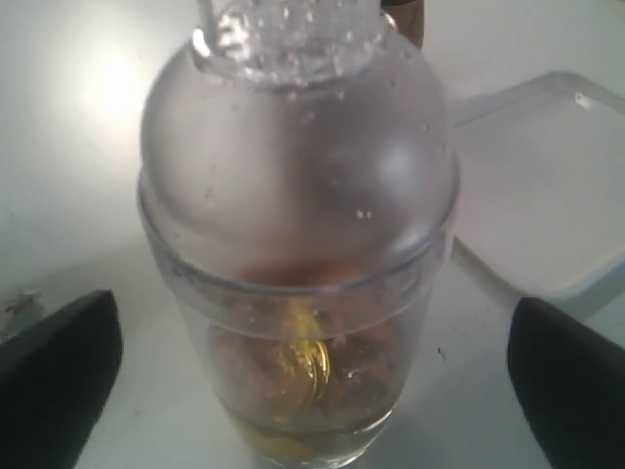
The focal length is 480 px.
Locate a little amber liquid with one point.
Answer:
(292,390)

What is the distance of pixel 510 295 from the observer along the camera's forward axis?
0.915 feet

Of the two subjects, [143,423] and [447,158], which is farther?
[447,158]

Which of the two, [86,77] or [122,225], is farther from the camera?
[86,77]

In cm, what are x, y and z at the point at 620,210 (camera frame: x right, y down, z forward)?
(19.9, -0.2, 31.2)

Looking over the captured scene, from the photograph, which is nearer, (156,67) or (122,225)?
(122,225)

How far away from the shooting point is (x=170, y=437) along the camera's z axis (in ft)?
0.749

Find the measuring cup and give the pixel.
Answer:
(299,243)

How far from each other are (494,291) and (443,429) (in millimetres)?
90

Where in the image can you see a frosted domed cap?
(292, 118)

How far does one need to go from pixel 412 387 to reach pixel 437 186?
0.486 feet

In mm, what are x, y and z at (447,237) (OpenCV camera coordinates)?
(88, 16, 311)

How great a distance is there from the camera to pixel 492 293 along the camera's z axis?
281 mm

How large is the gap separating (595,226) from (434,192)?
100 mm

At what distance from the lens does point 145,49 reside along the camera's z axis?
54.1 cm

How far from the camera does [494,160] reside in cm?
35.6

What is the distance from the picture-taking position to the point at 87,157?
0.396 m

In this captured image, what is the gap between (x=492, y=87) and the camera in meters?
0.428

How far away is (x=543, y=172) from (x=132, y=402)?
30.0 centimetres

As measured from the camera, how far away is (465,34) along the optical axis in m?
0.514
